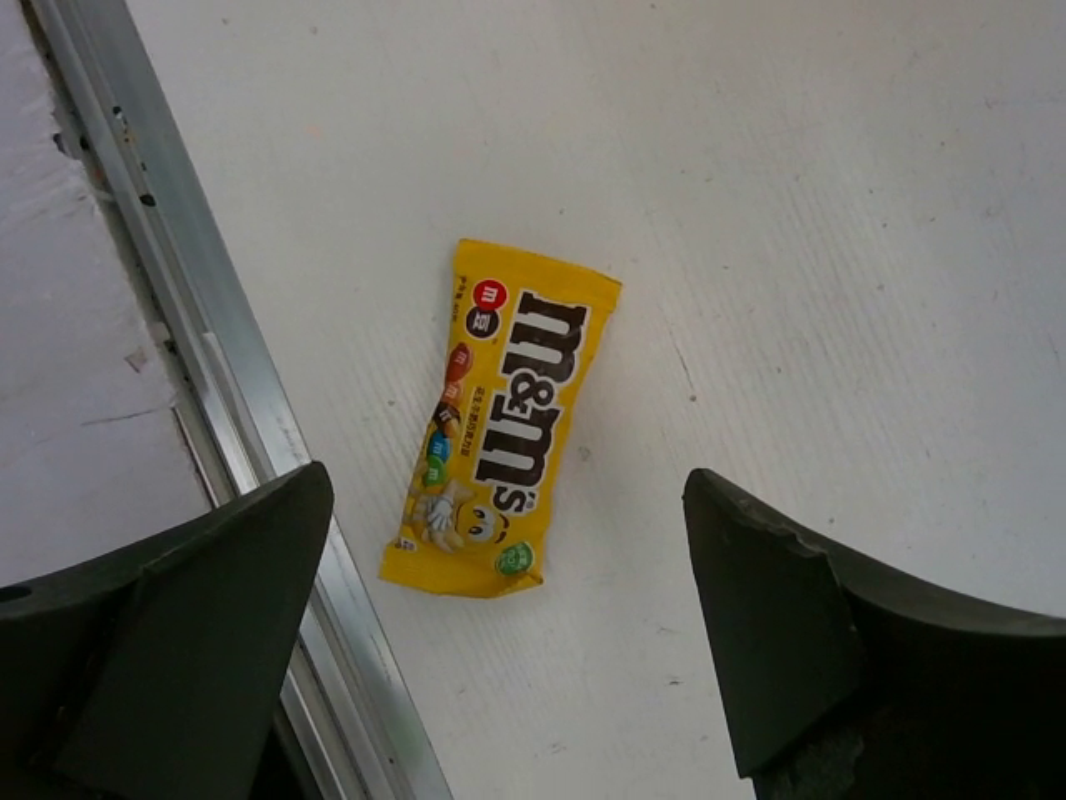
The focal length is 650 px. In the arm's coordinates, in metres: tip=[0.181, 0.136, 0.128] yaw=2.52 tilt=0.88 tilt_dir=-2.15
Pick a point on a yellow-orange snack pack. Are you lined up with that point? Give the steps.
Yellow-orange snack pack: pixel (530, 312)
Spot straight below the gripper: (531, 453)
Error right in the image ≈ 0.000 m
Error up in the image ≈ 0.052 m
Image right, in the arm's axes = (cos(yaw), sin(yaw)) = (cos(2.52), sin(2.52)) = (-0.813, 0.582)
Image up, in the arm's axes = (-sin(yaw), cos(yaw)) = (-0.582, -0.813)
Move = error right * image right + error up * image up = 0.000 * (-0.813, 0.582) + 0.052 * (-0.582, -0.813) = (-0.030, -0.042) m
New position = tip + move = (0.181, 0.136) + (-0.030, -0.042) = (0.151, 0.094) m
Distance to move = sqrt((-0.030)^2 + (-0.042)^2) = 0.052 m
Lined up (within 0.02 m)? 0.052 >= 0.02, so no
